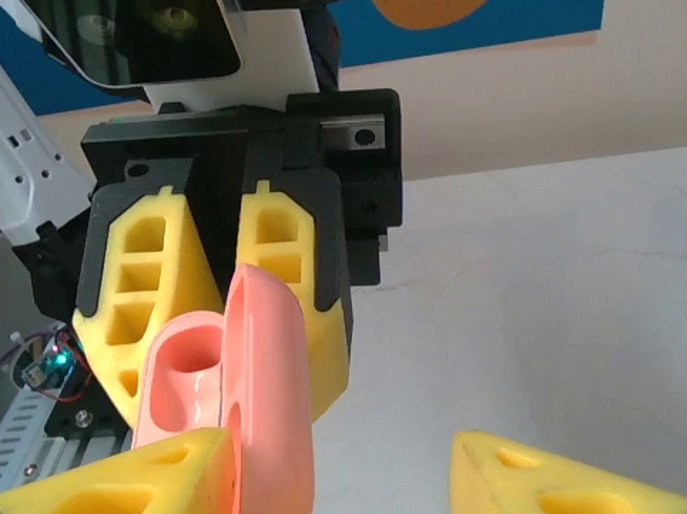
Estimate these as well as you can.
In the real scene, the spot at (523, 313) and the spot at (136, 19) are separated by 16.8 inches, point to point.
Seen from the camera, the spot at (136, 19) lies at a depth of 4.7 inches.
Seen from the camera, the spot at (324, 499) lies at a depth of 14.7 inches.
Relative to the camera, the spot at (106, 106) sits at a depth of 27.7 inches.
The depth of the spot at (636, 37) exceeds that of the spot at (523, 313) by 7.1 inches.
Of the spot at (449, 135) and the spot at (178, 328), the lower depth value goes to the spot at (178, 328).
